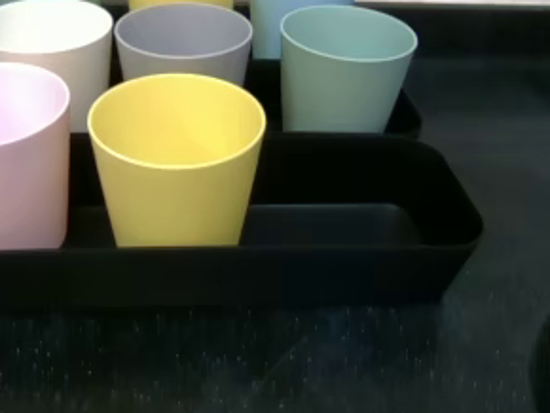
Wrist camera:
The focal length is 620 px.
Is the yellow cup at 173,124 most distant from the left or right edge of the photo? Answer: right
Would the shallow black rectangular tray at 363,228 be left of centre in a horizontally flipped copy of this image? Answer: yes
